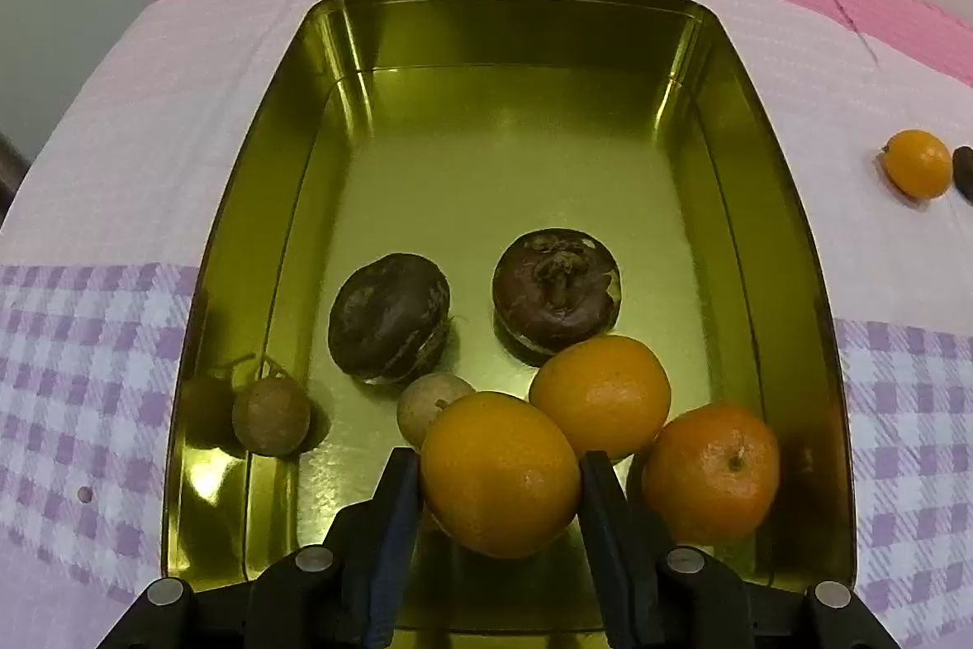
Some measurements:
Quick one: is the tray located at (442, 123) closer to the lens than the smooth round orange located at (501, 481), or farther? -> Farther.
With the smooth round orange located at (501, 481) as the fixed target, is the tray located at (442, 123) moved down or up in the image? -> Down.
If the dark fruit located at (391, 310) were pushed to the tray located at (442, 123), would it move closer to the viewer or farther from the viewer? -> Farther.
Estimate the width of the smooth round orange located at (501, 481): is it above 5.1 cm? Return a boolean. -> False
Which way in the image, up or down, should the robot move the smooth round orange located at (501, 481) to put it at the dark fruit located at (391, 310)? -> Up.
